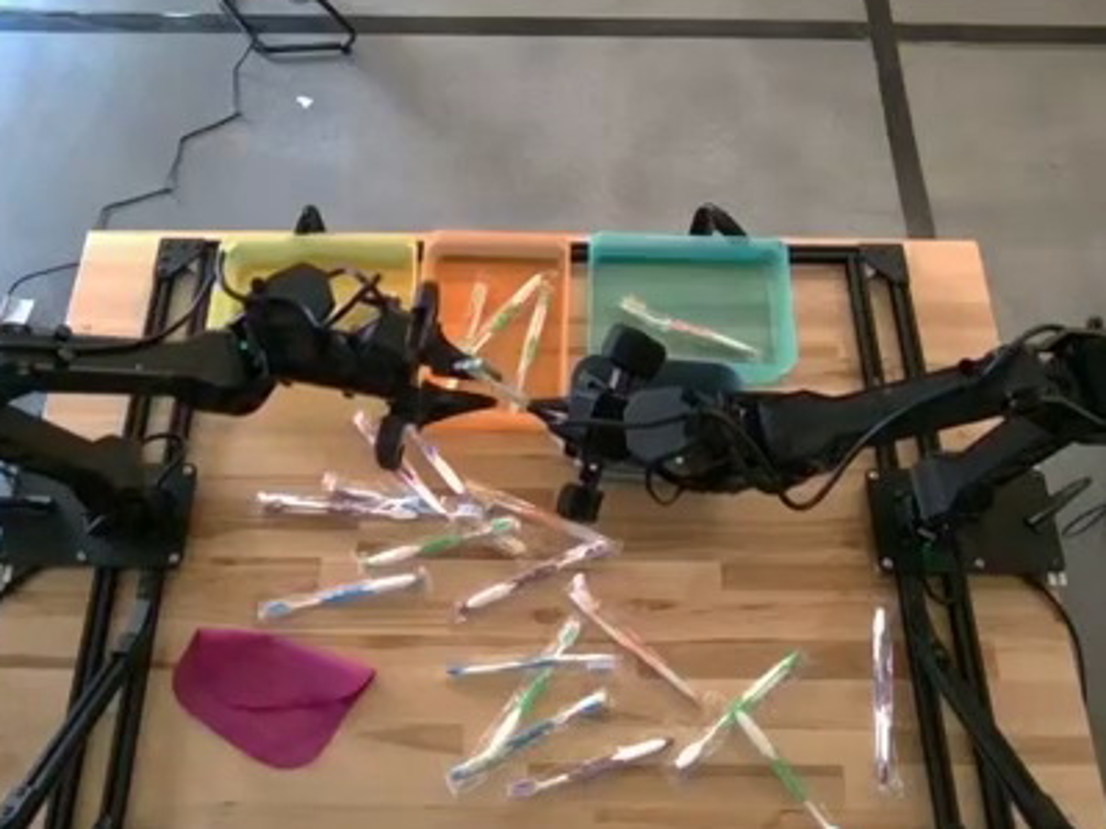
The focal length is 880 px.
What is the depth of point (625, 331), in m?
0.81
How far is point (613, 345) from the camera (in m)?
0.81
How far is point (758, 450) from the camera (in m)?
0.74
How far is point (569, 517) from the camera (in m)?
0.80
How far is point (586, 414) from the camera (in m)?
0.76
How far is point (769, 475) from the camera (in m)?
0.72
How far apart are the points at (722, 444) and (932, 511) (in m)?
0.33
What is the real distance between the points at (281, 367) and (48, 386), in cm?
19.3
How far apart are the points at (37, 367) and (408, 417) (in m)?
0.31
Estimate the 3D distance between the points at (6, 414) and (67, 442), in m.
0.08
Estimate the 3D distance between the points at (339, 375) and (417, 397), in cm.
7.9
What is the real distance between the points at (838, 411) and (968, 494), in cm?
26.0
